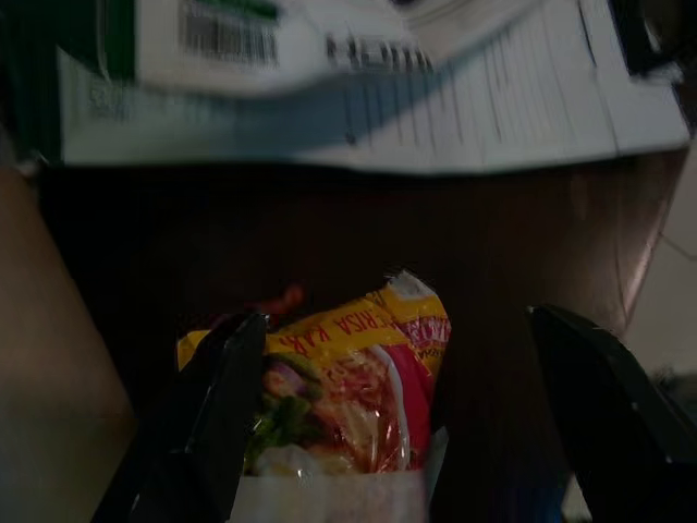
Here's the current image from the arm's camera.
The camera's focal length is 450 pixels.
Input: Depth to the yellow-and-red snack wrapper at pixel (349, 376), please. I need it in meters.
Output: The depth is 0.11 meters.
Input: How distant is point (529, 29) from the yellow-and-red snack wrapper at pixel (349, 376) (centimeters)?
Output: Estimated: 14 centimeters.
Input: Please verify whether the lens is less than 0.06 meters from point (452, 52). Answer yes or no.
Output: no
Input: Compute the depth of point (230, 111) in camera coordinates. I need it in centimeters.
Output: Close to 13 centimeters.
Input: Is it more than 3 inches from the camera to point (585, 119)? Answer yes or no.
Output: yes
